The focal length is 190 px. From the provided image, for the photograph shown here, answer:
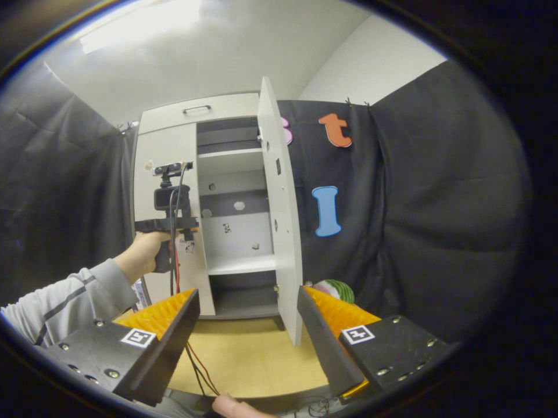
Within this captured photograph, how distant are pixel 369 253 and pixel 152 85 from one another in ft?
9.104

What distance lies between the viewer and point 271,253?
35.73 inches

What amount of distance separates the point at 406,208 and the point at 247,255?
3.168 feet

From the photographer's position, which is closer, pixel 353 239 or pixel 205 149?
pixel 205 149

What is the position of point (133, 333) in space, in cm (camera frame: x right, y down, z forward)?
(-6.9, 7.3, 5.1)

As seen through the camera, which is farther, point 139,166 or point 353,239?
point 353,239

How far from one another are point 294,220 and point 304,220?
26.54 inches

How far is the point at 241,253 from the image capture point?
0.907 metres

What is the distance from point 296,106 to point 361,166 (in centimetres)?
61.0

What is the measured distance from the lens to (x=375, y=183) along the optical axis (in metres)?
1.060

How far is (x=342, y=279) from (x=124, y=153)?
1.761 m

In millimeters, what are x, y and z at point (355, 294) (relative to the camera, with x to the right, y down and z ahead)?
(561, 656, 1105)

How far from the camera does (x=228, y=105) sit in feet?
2.085

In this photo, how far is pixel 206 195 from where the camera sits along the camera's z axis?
0.897m

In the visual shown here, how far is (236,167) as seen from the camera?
2.748 ft

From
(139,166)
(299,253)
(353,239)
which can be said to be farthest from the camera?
(353,239)

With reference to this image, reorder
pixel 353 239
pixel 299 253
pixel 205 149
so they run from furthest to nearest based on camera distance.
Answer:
pixel 353 239 → pixel 205 149 → pixel 299 253

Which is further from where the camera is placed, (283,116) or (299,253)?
(283,116)

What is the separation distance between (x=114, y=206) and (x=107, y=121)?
0.649 meters

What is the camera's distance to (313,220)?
1044 millimetres

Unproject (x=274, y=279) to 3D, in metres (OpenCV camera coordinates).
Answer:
(-0.013, 0.443, 0.969)

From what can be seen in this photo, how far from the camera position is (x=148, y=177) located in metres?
0.543

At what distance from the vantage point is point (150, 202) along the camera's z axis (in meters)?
0.540
